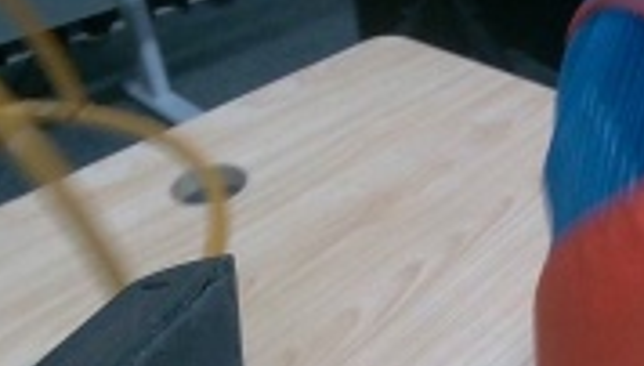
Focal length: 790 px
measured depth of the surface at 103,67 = 2210mm
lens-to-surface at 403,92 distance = 633mm
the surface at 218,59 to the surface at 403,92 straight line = 1650mm
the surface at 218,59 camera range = 2231mm
